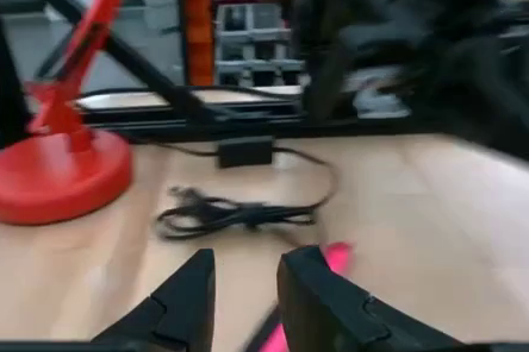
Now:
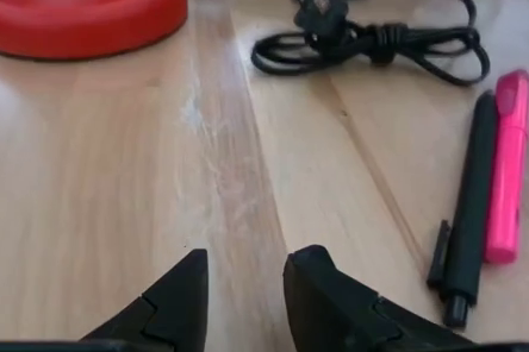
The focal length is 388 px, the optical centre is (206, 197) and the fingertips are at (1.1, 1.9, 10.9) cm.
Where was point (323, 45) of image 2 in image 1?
[206, 218]
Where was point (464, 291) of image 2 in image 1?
out of view
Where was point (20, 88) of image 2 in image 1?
out of view
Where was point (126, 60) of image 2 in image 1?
[71, 224]
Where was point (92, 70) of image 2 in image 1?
[46, 233]
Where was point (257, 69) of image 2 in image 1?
[159, 234]
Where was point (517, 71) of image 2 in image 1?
[337, 243]
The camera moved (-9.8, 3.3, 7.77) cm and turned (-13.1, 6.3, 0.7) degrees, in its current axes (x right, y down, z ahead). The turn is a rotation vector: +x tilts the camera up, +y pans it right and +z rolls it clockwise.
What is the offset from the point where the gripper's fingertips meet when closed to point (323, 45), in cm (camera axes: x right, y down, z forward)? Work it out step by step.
In image 1: (206, 218)
Lens distortion: small
With the camera's turn undone = (206, 218) rotated by (13.1, -6.3, -0.7) degrees = (162, 129)
Shift in x = 162 - 323 = -161 px
Pixels from centre = 162 - 206 = -44 px
Depth = (focal length × move right - pixels from centre × move ahead) / shift = (388 × (-9.8) - (-44) × 7.77) / (-161) = (-3802.4 - (-341.88)) / (-161) = -3460.52 / (-161) = 21.5 cm
Right of the camera = (x - centre x) × depth / focal length = (323 - 206) × 21.5 / 388 = 6.5 cm
Down from the camera = (y - centre y) × depth / focal length = (45 - 197) × 21.5 / 388 = -8.4 cm
Offset = (right, down, depth) - fingertips = (6.5, -8.4, 21.5) - (1.1, 1.9, 10.9) = (5.4, -10.3, 10.6) cm
Between the fingers? no
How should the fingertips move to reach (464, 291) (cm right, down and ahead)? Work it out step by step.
In image 1: out of view, so can't triangulate
Estimated depth ≈ 11.2 cm
Right of the camera = (x - centre x) × depth / focal length = (464 - 206) × 11.2 / 388 = 7.4 cm
Down from the camera = (y - centre y) × depth / focal length = (291 - 197) × 11.2 / 388 = 2.7 cm
Offset = (right, down, depth) - fingertips = (7.4, 2.7, 11.2) - (1.1, 1.9, 10.9) = (6.3, 0.8, 0.3) cm
Between the fingers? no
